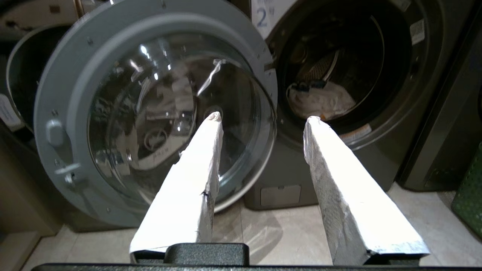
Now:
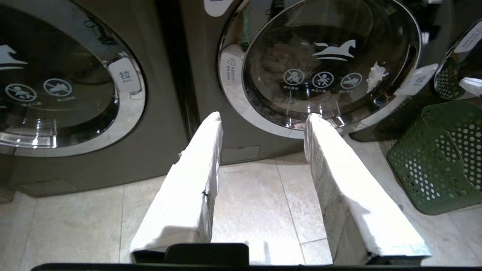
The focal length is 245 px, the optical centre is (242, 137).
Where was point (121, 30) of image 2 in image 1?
hidden
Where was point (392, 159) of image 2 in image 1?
[459, 208]
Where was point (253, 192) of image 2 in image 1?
[295, 240]
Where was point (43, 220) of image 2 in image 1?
[79, 255]
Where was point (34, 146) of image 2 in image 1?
hidden
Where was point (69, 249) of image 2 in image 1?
out of view
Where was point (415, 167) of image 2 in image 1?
out of view
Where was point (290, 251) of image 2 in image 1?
out of view
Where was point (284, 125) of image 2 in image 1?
hidden
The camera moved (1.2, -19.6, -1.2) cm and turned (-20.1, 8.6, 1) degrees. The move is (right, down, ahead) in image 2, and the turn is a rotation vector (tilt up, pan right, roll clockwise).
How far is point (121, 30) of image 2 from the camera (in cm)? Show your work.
In image 1: hidden, so can't triangulate
Depth ≈ 48.7 cm
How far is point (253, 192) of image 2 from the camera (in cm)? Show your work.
In image 1: (295, 240)
Lens distortion: small
With the camera's turn undone = (295, 240) rotated by (20.1, -8.6, -1) degrees = (255, 147)
Parallax in y = 147 − 192 = -45 px
Pixels from centre = 147 − 137 = 10 px
Depth = (focal length × move down − pixels from centre × move ahead) / parallax = (245 × (-19.6) − 10 × (-1.2)) / (-45) = (-4802 − (-12)) / (-45) = -4790 / (-45) = 106.4 cm
